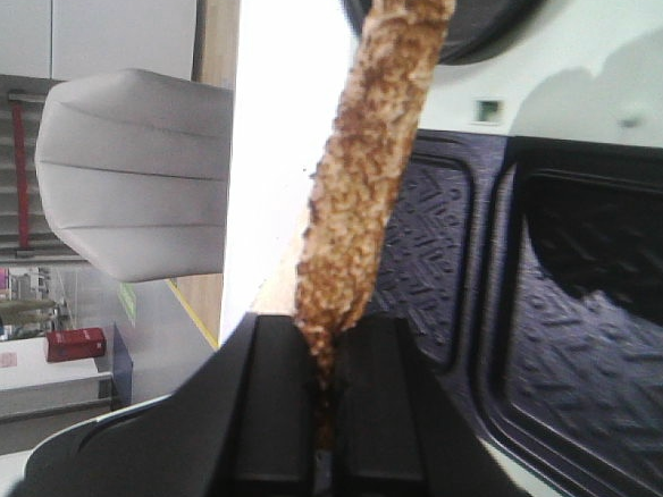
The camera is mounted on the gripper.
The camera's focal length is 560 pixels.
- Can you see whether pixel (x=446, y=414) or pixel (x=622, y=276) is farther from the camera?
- Pixel (x=622, y=276), I'd say.
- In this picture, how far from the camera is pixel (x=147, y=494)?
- 6.4 cm.
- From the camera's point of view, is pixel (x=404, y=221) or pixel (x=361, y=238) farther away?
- The more distant is pixel (x=404, y=221).
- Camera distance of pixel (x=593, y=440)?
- That's 21.8 cm.
